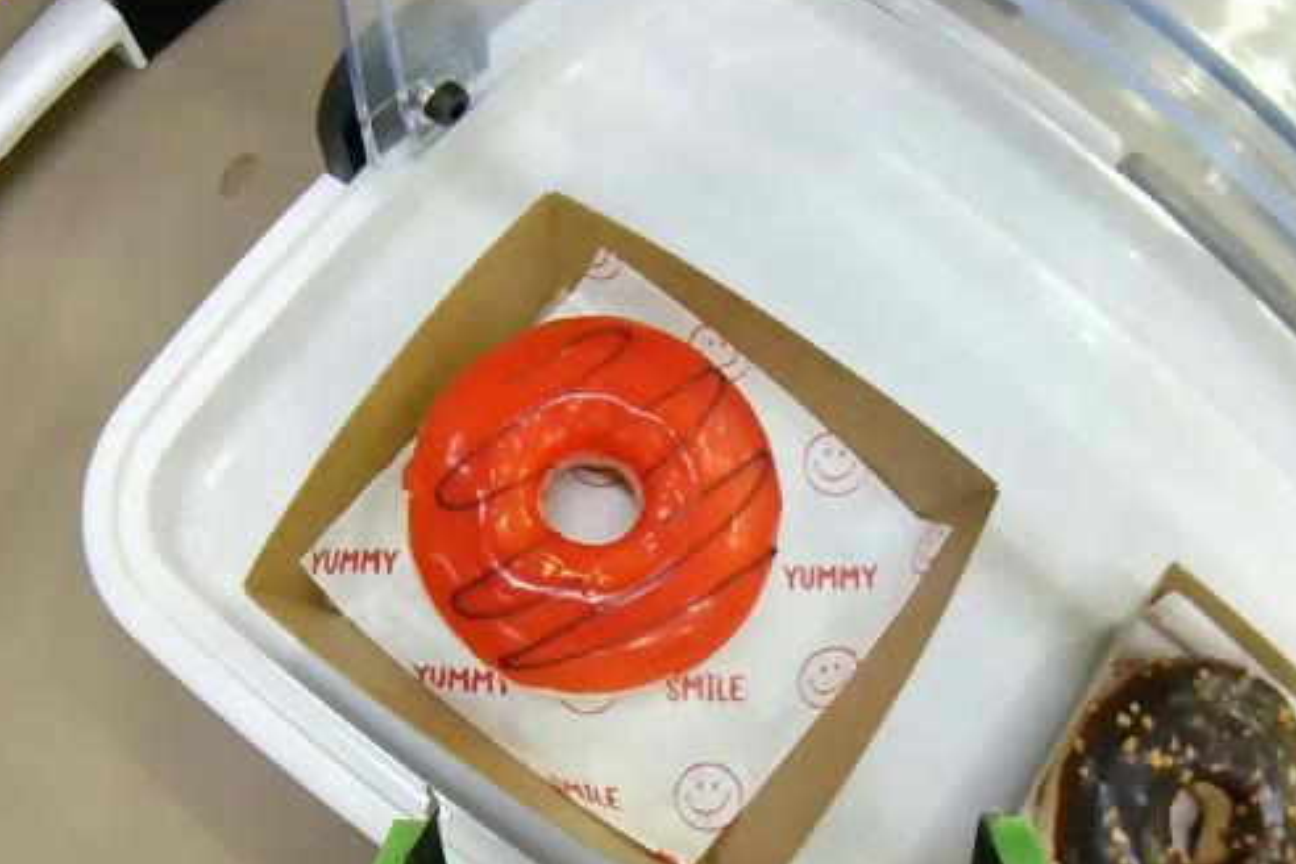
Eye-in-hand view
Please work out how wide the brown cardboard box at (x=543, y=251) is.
I'd put it at 14.7 centimeters.
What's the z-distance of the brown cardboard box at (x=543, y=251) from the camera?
Roughly 24.0 centimeters.
